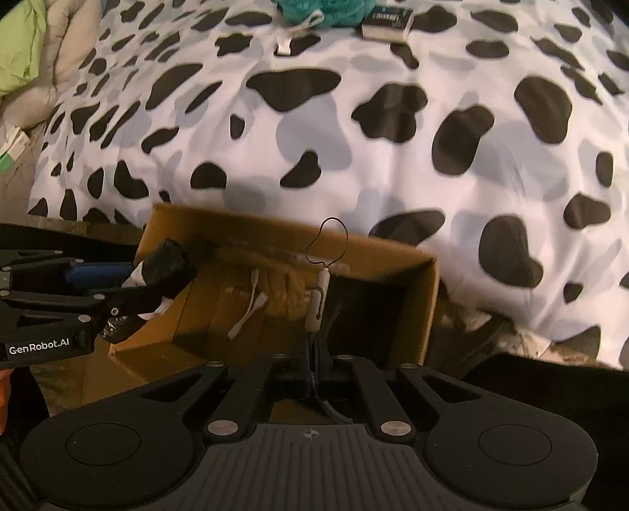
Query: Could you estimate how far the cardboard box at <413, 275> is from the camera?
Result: ~216 millimetres
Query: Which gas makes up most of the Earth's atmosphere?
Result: Nitrogen makes up most of it, at about 78 percent.
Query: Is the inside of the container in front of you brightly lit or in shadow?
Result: It is mostly in shadow, especially toward the right side.
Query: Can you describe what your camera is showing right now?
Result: A black gripper is over an open cardboard box holding a few small items, including a white-handled tool with a wire loop, next to white fabric with black and grey cow-style spots, while another black gripper on the left holds a dark, bundled object.
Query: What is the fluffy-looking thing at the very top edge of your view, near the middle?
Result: It is a teal, bunched-up item that looks like a bath sponge.
